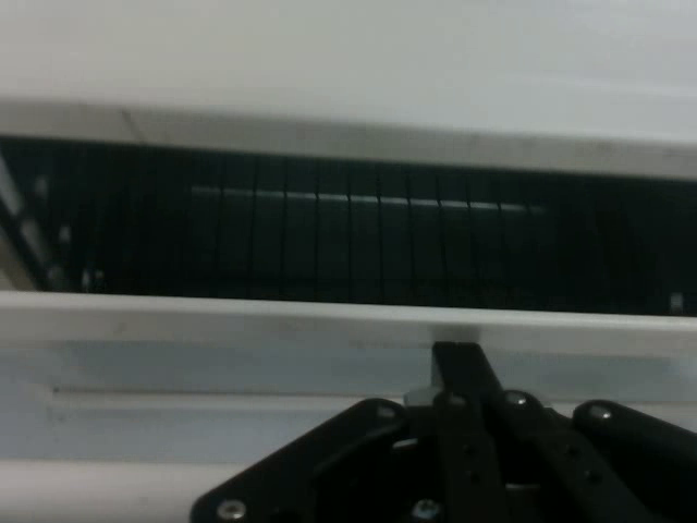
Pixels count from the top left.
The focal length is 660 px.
> Depth estimate for the spot at pixel (x=432, y=258), please.
A: 24 centimetres
B: 12 centimetres
C: 48 centimetres
D: 6 centimetres
C
> what depth is the spot at pixel (x=497, y=98) at
A: 20 centimetres
B: 13 centimetres
A
> The spot at pixel (x=608, y=434) to the spot at pixel (x=460, y=141), how far?
A: 9 centimetres
B: 14 centimetres
A
